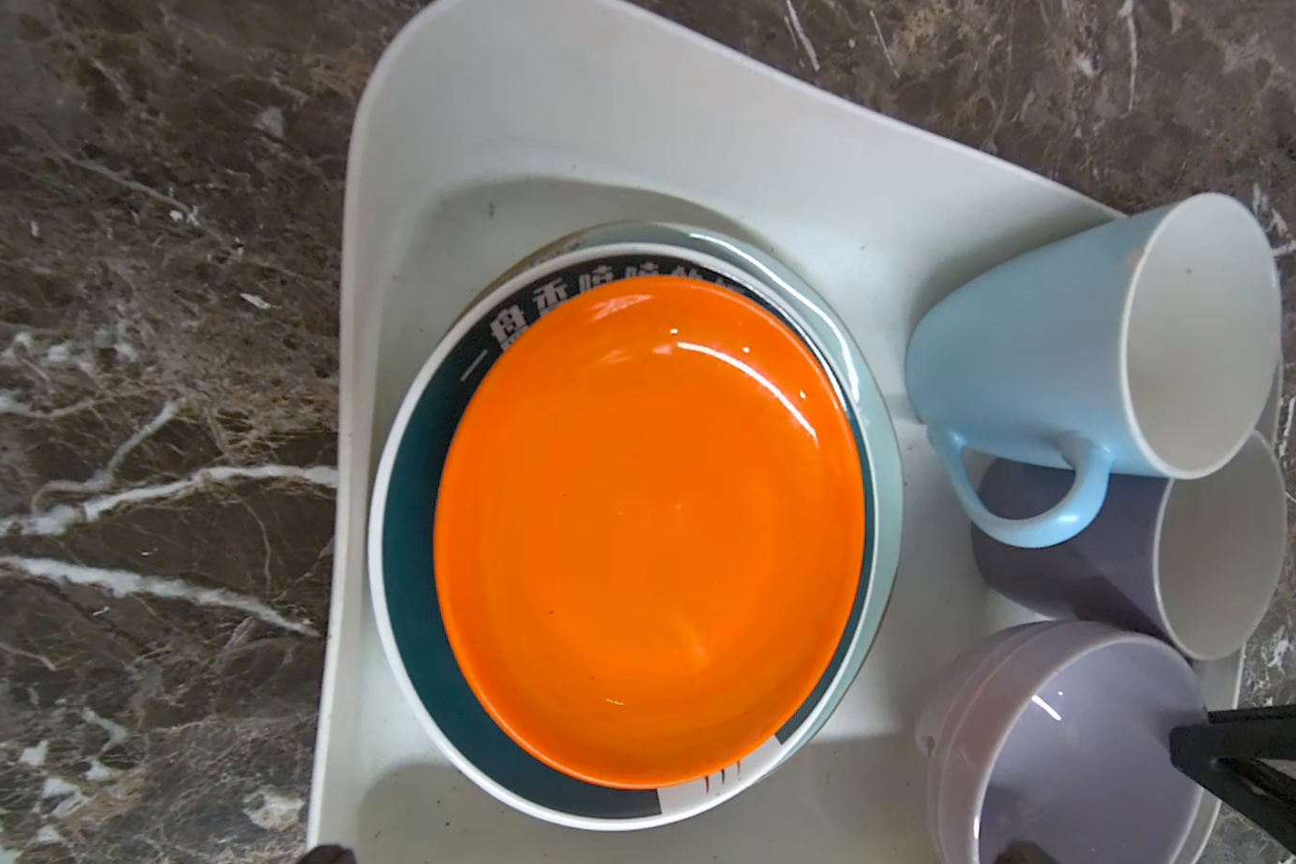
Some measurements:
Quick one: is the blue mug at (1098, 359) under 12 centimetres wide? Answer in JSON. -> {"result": true}
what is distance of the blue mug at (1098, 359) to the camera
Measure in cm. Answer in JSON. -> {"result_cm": 19.4}
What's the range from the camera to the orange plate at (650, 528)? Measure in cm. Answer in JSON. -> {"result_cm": 21.0}
